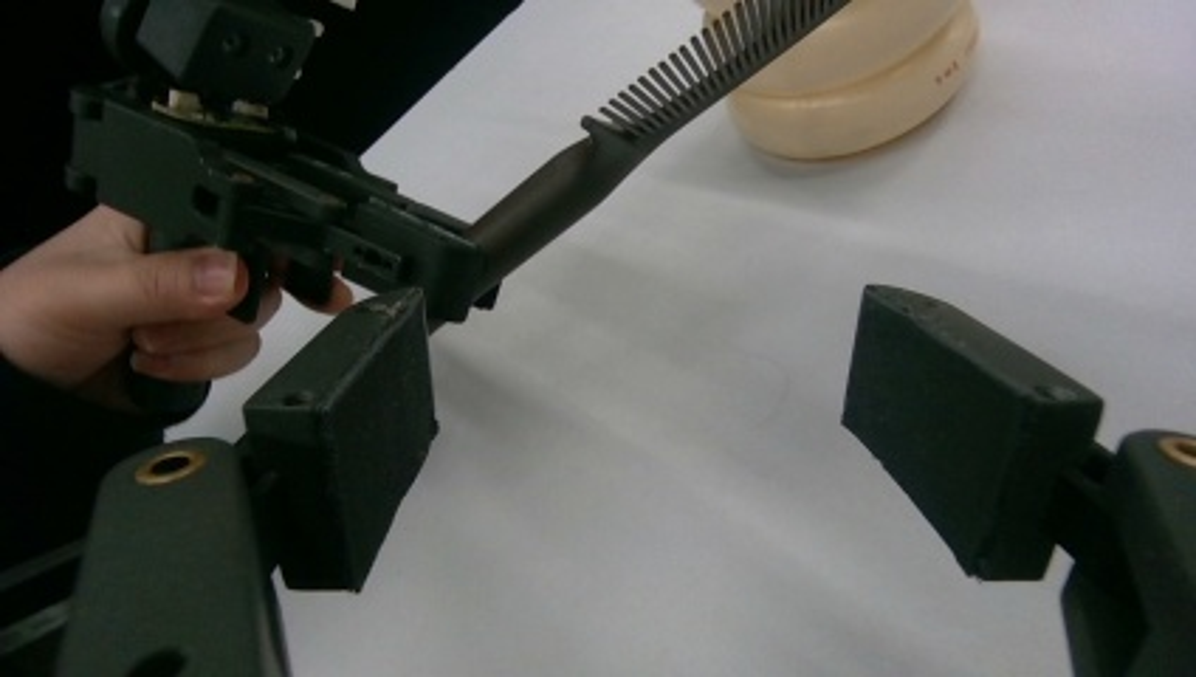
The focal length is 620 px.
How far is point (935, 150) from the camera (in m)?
0.239
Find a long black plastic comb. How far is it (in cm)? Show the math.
Location: (737, 35)
Opposite edges: (621, 93), (660, 142)
Apparent span = √((660 - 621)² + (142 - 93)²) = 63 px
True span ≈ 1.6 cm
Distance from the camera = focal length × true span / apparent span = 620 × 1.6 / 63 = 15.7 cm
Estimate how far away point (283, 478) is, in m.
0.069
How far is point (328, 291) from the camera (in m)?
0.225
